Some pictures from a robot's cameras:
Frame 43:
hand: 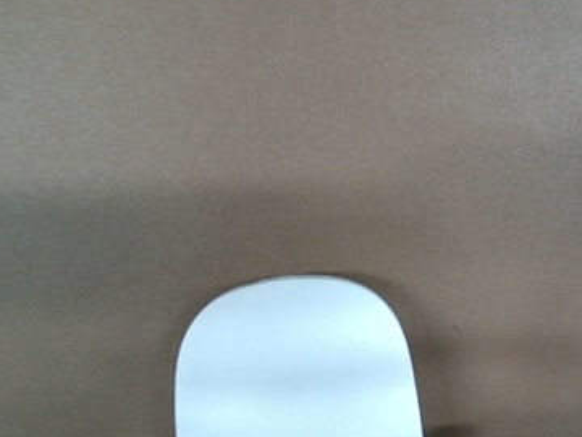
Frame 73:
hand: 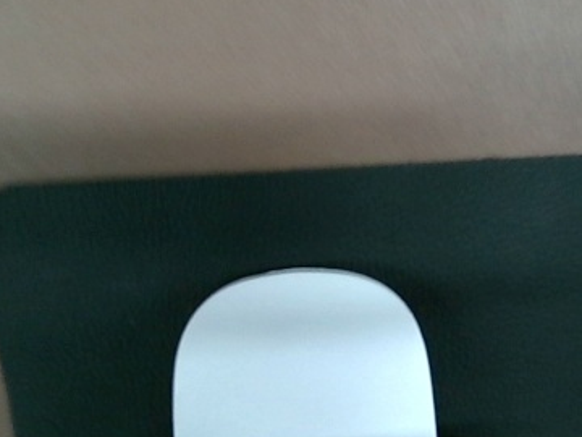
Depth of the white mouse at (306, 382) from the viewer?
14.3 cm.
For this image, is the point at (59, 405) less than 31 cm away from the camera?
Yes.
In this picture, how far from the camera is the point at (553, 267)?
14.5 cm.
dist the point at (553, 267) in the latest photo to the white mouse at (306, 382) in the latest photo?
6.5 cm.
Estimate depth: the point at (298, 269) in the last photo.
14.6 cm.
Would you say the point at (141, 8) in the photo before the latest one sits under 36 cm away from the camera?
Yes.
